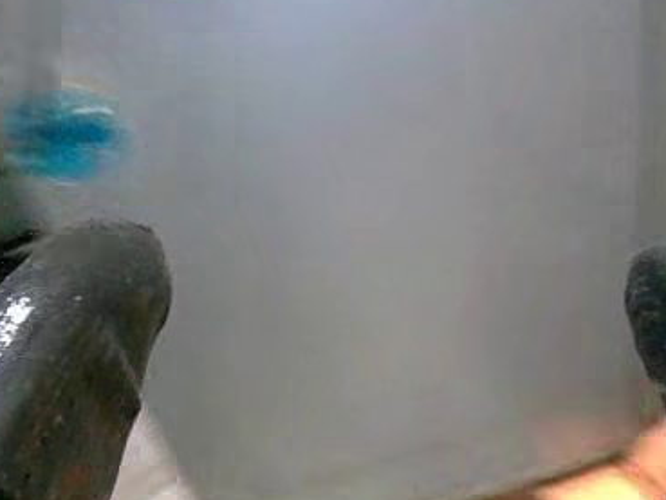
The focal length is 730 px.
The point at [345, 22] has a depth from the camera of 42 cm.
The range from the camera to the point at [56, 356] is 7 cm.
The distance from the camera to the point at [42, 473] comes out to 7 cm.
From the lens, the point at [300, 116] is about 44 cm away.
Of the two, the point at [44, 482] and the point at [76, 83], the one nearest the camera is the point at [44, 482].
